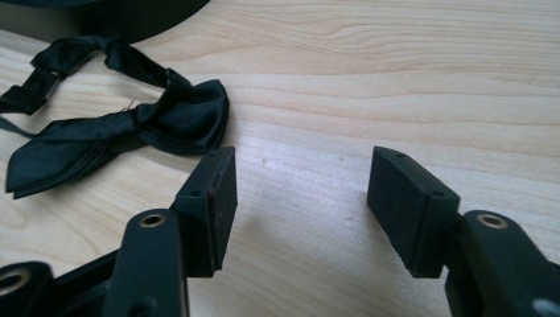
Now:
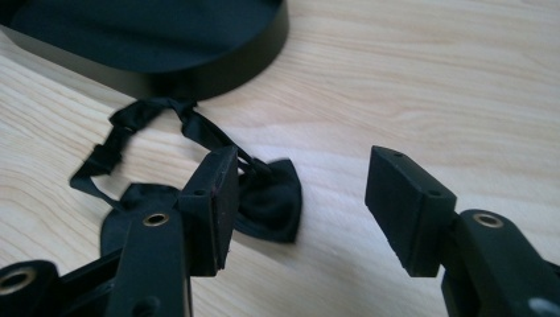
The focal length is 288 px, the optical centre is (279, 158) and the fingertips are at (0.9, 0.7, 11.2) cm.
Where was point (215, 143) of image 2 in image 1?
[140, 72]
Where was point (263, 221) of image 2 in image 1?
[184, 136]
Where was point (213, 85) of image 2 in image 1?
[146, 24]
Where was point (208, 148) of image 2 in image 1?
[136, 79]
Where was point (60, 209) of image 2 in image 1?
out of view
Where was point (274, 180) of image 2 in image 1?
[198, 98]
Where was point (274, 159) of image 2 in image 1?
[202, 82]
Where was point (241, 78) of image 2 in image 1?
[175, 18]
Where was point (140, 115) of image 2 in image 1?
[66, 57]
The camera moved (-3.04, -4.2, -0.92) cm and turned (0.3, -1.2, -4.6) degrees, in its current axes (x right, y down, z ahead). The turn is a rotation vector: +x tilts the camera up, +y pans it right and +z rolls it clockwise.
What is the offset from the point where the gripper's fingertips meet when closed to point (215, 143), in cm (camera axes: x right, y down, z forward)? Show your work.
Same point in image 1: (140, 72)
Lens distortion: small
With the camera's turn undone = (140, 72) rotated by (-0.3, 1.2, 4.6) degrees = (155, 64)
Parallax in y = 64 - 143 = -79 px
Pixels from centre = 64 - 158 = -94 px
Depth = (focal length * move down - pixels from centre * move ahead) / parallax = (288 * (-4.2) - (-94) * (-0.92)) / (-79) = (-1209.6 - 86.48) / (-79) = -1296.08 / (-79) = 16.4 cm
Right of the camera = (x - centre x) * depth / focal length = (215 - 279) * 16.4 / 288 = -3.6 cm
Down from the camera = (y - centre y) * depth / focal length = (143 - 158) * 16.4 / 288 = -0.9 cm
From the fingertips = (right, down, depth) - fingertips = (-3.6, -0.9, 16.4) - (0.9, 0.7, 11.2) = (-4.5, -1.6, 5.2) cm
Between the fingers? no
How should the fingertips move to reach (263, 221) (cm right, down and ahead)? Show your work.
Same point in image 1: (184, 136)
Lens distortion: small
With the camera's turn undone = (184, 136) rotated by (-0.3, 1.2, 4.6) degrees = (193, 130)
Parallax in y = 130 - 221 = -91 px
Pixels from centre = 130 - 158 = -28 px
Depth = (focal length * move down - pixels from centre * move ahead) / parallax = (288 * (-4.2) - (-28) * (-0.92)) / (-91) = (-1209.6 - 25.76) / (-91) = -1235.36 / (-91) = 13.6 cm
Right of the camera = (x - centre x) * depth / focal length = (263 - 279) * 13.6 / 288 = -0.8 cm
Down from the camera = (y - centre y) * depth / focal length = (221 - 158) * 13.6 / 288 = 3.0 cm
From the fingertips = (right, down, depth) - fingertips = (-0.8, 3.0, 13.6) - (0.9, 0.7, 11.2) = (-1.7, 2.3, 2.4) cm
Between the fingers? no
